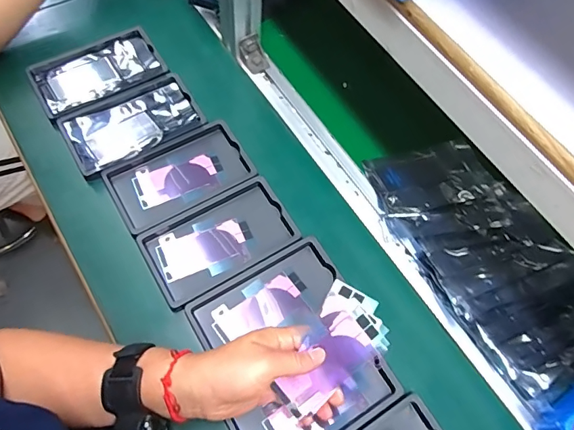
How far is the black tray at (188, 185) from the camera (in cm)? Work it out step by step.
Opposite edges: (117, 208), (241, 147)
Actual size ≈ 16.5 cm
Size in pixels = √((241 − 117)² + (208 − 147)²) = 138 px
Focal length ≈ 440 px
Distance = focal length × actual size / size in pixels = 440 × 16.5 / 138 = 52.6 cm
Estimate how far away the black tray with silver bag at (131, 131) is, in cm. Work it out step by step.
Opposite edges: (69, 149), (192, 97)
Actual size ≈ 16.4 cm
Size in pixels = √((192 − 69)² + (149 − 97)²) = 134 px
Distance = focal length × actual size / size in pixels = 440 × 16.4 / 134 = 53.9 cm
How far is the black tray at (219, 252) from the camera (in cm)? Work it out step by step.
Opposite edges: (153, 276), (284, 208)
Actual size ≈ 16.5 cm
Size in pixels = √((284 − 153)² + (276 − 208)²) = 148 px
Distance = focal length × actual size / size in pixels = 440 × 16.5 / 148 = 49.1 cm
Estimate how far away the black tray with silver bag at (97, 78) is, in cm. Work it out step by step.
Opposite edges: (36, 94), (153, 47)
Actual size ≈ 16.4 cm
Size in pixels = √((153 − 36)² + (94 − 47)²) = 126 px
Distance = focal length × actual size / size in pixels = 440 × 16.4 / 126 = 57.3 cm
